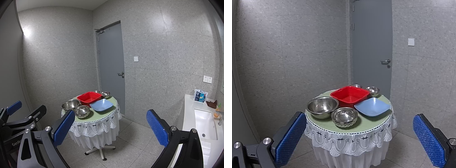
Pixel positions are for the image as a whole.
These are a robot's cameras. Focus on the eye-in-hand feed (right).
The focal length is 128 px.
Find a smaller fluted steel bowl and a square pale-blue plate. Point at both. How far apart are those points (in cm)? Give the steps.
Smaller fluted steel bowl: at (344, 116), depth ≈ 65.9 cm
Square pale-blue plate: at (372, 106), depth ≈ 78.2 cm
Gap across the image ≈ 16.4 cm
Depth gap = 78.2 - 65.9 = 12.3 cm
Total distance = √(gap across the image² + depth gap²) = √(16.4² + 12.3²) = 20.5 cm
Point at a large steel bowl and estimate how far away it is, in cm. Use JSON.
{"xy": [321, 108], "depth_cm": 77.1}
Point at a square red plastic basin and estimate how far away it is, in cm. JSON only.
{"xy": [349, 96], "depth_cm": 96.3}
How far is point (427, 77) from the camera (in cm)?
130.4
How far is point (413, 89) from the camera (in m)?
1.47
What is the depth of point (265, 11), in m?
1.14
